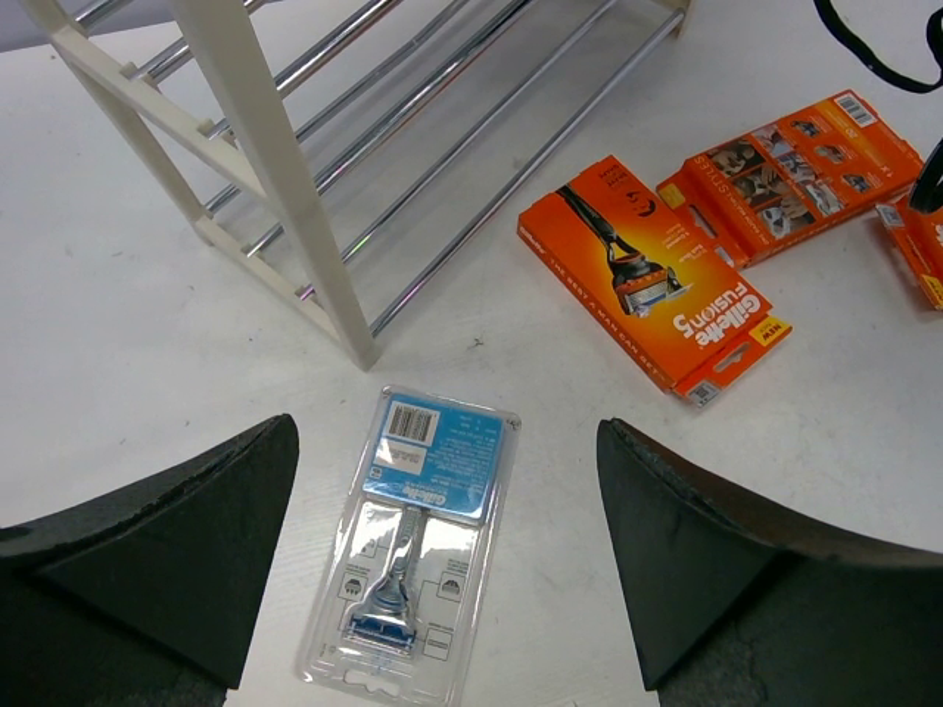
Input: How far in the gripper's pointing direction does the white shelf leg at (217, 30) lie beyond the fingertips (inches)?
Output: 3.8 in forward.
Input: Is the white shelf leg at (217, 30) sitting left or right of the fingertips?
Output: For the white shelf leg at (217, 30), it's left.
Input: Report the distance the orange pack at (682, 312) lies ahead of the fingertips along the gripper's heading. Answer in inches.
Output: Looks like 8.3 in.
Input: Report fingertip-to-chrome rod at (404, 298) range. Answer in inches.
Output: I'd put it at 11.9 in.
